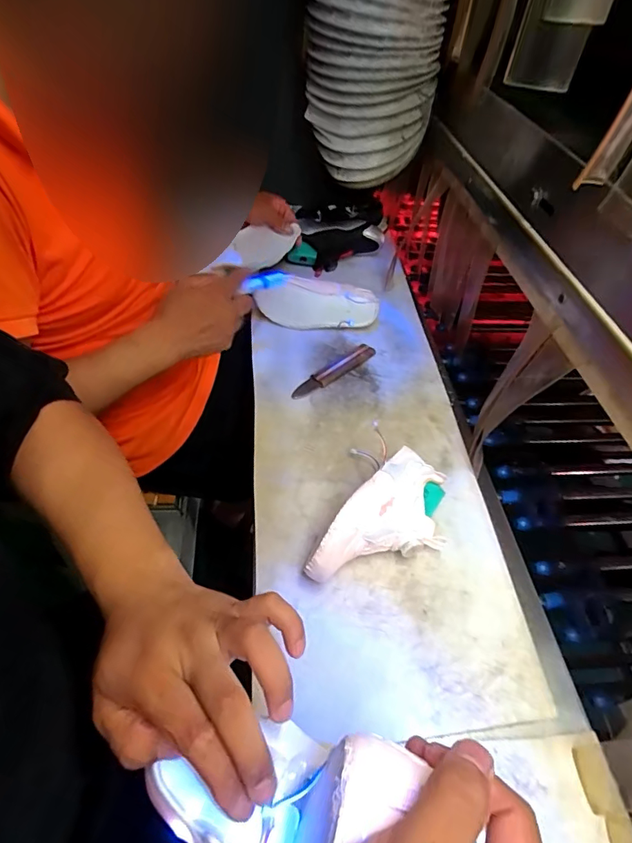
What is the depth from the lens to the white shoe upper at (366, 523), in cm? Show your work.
Opposite edges: (432, 467), (316, 582)
Real span parallel to the image plane ≈ 16.9 cm
Apparent span = √((432 - 316)² + (582 - 467)²) = 163 px
Focal length ≈ 470 px
Depth = focal length × real span / apparent span = 470 × 16.9 / 163 = 48.7 cm
